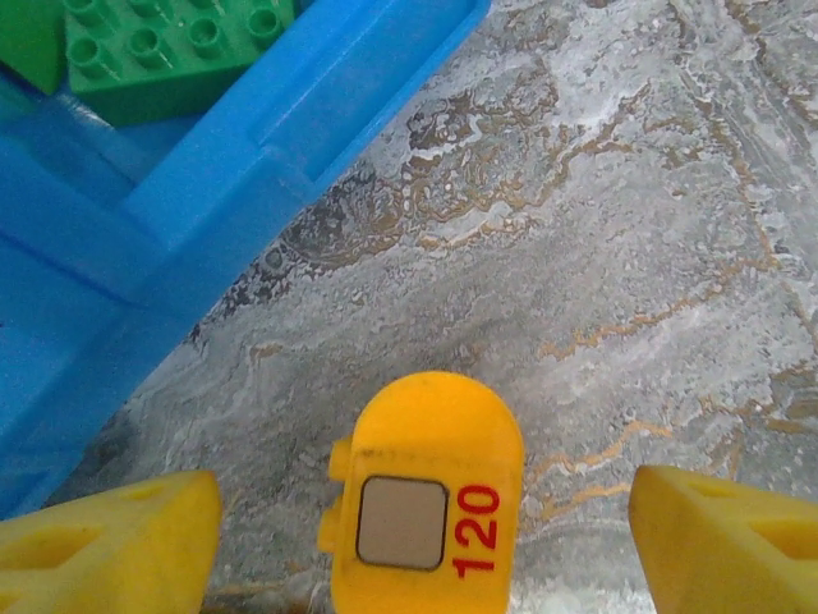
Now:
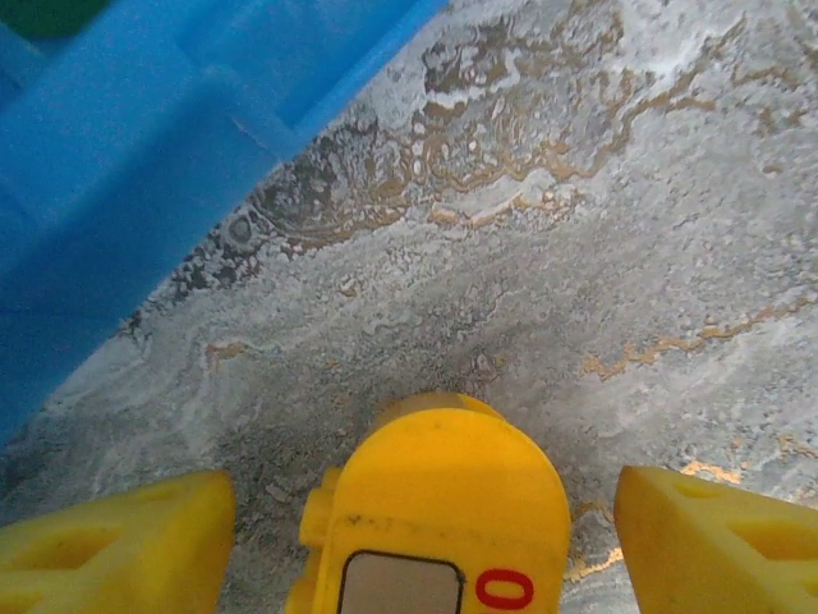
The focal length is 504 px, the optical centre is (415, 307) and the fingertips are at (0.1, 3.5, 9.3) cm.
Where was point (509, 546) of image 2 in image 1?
[480, 468]
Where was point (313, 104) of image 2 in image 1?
[328, 163]
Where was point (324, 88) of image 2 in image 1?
[336, 152]
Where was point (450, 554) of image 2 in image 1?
[438, 475]
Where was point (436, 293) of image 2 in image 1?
[425, 299]
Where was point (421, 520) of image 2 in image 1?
[415, 451]
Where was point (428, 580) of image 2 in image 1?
[422, 495]
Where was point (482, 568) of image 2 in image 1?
[461, 485]
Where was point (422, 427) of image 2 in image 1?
[413, 384]
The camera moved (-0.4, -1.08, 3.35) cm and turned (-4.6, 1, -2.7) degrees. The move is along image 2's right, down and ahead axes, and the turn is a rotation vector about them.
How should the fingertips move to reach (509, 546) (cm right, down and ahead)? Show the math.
Same point in image 1: (480, 468)
Lens distortion: small
Corrected for the turn = (480, 468) rotated by (4.6, -1, 2.7) degrees = (463, 427)
Parallax in y = 427 − 546 = -119 px
Pixels from centre = 427 − 307 = 120 px
Depth = (focal length × move down − pixels from centre × move ahead) ÷ parallax = (504 × (-1.08) − 120 × 3.35) ÷ (-119) = (-544.32 − 402) ÷ (-119) = -946.32 ÷ (-119) = 8.0 cm
Right of the camera = (x − centre x) × depth ÷ focal length = (509 − 415) × 8.0 ÷ 504 = 1.5 cm
Down from the camera = (y − centre y) × depth ÷ focal length = (546 − 307) × 8.0 ÷ 504 = 3.8 cm
Offset = (right, down, depth) − fingertips = (1.5, 3.8, 8.0) − (0.1, 3.5, 9.3) = (1.4, 0.3, -1.3) cm
Between the fingers? yes
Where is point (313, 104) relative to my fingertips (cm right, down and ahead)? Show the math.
Same point in image 1: (328, 163)
Lens distortion: small, but the point shifts too little to triangulate reliably
Depth ≈ 8.7 cm
Right of the camera = (x − centre x) × depth ÷ focal length = (313 − 415) × 8.7 ÷ 504 = -1.8 cm
Down from the camera = (y − centre y) × depth ÷ focal length = (104 − 307) × 8.7 ÷ 504 = -3.5 cm
Offset = (right, down, depth) − fingertips = (-1.8, -3.5, 8.7) − (0.1, 3.5, 9.3) = (-1.9, -7.0, -0.6) cm
Between the fingers? no
